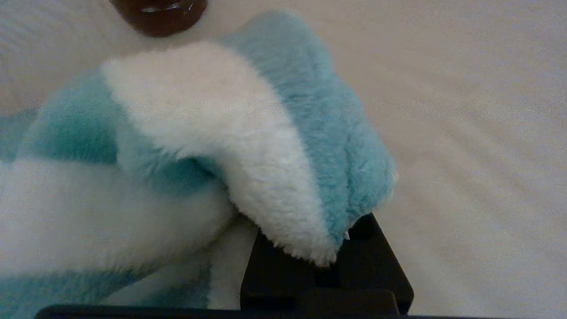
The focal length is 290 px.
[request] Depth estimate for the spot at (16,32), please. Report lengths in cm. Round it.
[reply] Estimated at 21 centimeters.
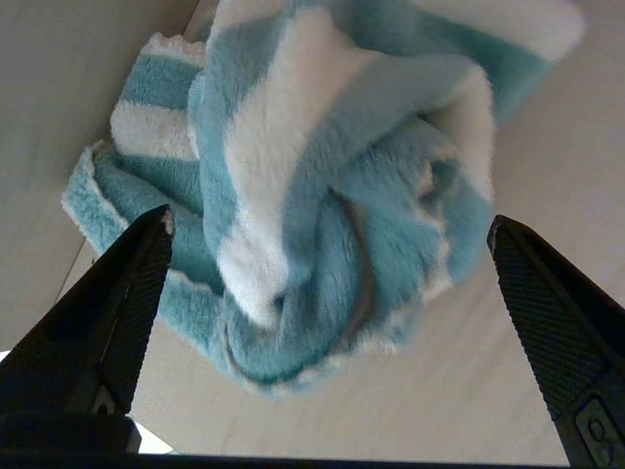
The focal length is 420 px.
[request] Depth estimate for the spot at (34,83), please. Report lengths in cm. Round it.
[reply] Estimated at 19 centimeters.
